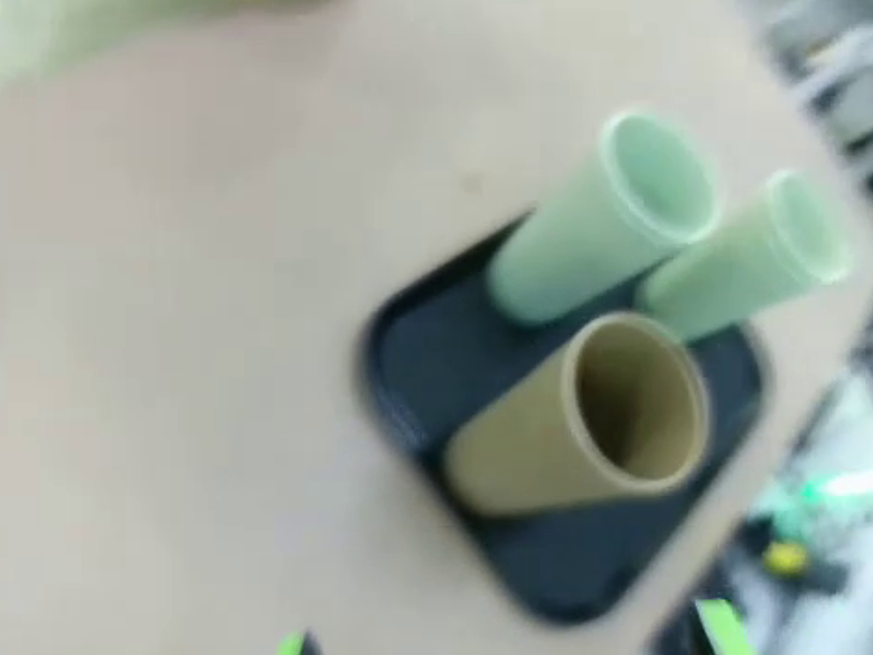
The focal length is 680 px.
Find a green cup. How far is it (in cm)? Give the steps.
Location: (555, 252)
Edges: (555, 192), (644, 267)
Apparent span = sqrt((644 - 555)**2 + (267 - 192)**2) = 116 px
Actual span ~ 7.2 cm
Distance from the camera = focal length * actual span / apparent span = 680 * 7.2 / 116 = 42.2 cm
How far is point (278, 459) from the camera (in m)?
0.397
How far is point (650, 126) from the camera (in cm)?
38.1
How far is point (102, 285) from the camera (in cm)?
37.7
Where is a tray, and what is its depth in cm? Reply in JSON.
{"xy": [444, 354], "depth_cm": 46.3}
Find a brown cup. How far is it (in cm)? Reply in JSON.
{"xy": [605, 422], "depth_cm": 39.6}
